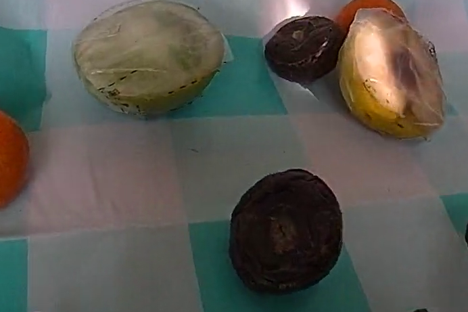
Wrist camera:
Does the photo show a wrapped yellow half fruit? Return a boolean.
True
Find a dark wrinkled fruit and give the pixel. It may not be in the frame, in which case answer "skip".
<285, 239>
